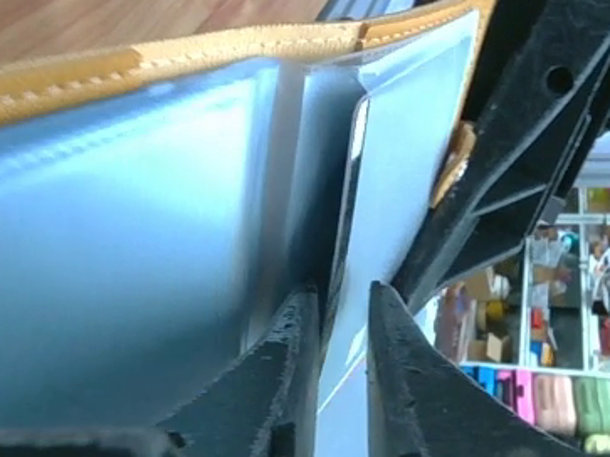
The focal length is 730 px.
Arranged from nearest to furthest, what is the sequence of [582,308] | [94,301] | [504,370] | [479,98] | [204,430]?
1. [204,430]
2. [94,301]
3. [479,98]
4. [504,370]
5. [582,308]

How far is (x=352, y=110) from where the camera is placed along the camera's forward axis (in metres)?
0.132

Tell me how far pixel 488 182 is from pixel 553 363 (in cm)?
476.4

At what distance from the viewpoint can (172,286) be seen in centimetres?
12.0

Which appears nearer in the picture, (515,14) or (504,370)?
(515,14)

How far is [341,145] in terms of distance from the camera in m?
0.136

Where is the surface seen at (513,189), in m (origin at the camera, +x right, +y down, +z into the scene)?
(0.064, -0.012, 0.219)

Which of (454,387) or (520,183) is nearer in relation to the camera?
(454,387)

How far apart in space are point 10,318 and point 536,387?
4.528 m

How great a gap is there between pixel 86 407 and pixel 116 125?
0.045 m

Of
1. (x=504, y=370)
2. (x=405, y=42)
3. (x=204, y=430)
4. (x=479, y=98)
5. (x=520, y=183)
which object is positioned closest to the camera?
(x=204, y=430)

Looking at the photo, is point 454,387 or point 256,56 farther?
point 256,56

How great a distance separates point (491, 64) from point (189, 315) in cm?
12.2

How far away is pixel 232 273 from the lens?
0.434ft

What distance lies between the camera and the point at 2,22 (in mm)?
235

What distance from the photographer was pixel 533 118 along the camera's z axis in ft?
0.643

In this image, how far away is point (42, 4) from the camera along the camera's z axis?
25.1cm

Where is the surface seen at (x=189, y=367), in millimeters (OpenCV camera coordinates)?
(-21, 25, 133)

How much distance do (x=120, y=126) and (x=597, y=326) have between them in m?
5.033

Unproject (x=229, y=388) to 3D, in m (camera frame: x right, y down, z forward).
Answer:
(-0.009, 0.020, 0.091)

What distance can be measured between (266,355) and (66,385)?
0.098 feet

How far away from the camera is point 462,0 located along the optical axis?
0.154 metres

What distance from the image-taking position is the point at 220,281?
13.0cm
